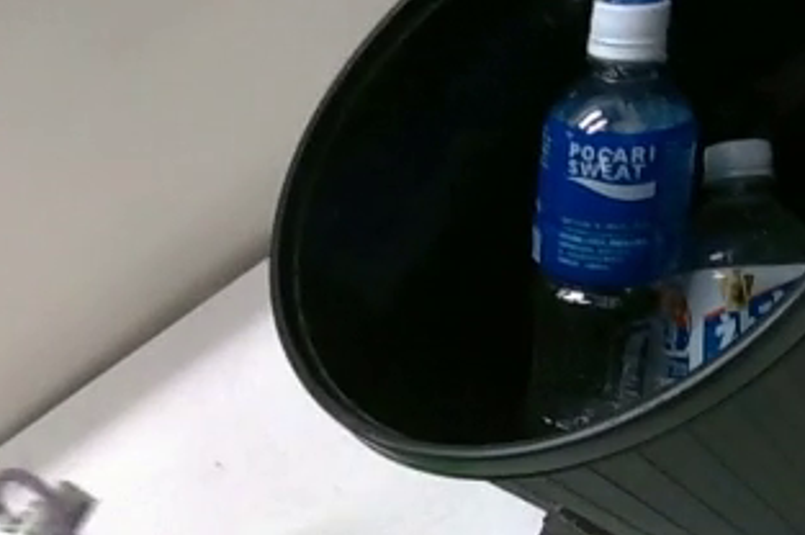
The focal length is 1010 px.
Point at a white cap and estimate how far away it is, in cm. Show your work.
Location: (631, 19)
Edge pixels: (590, 27), (667, 27)
Span in pixels = 667 - 590 = 77 px
Actual span ~ 2.9 cm
Depth = focal length * actual span / span in pixels = 1010 * 2.9 / 77 = 38.0 cm
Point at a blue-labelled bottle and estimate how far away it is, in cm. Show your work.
Location: (621, 140)
Edge pixels: (538, 205), (684, 218)
Span in pixels = sqrt((684 - 538)**2 + (218 - 205)**2) = 147 px
Actual span ~ 6.1 cm
Depth = focal length * actual span / span in pixels = 1010 * 6.1 / 147 = 41.9 cm
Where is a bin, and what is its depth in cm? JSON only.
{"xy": [798, 469], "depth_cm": 34.3}
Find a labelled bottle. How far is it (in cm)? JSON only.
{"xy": [752, 250], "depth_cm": 43.9}
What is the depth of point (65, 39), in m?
0.671
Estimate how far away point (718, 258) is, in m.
0.443
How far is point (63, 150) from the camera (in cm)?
74.5
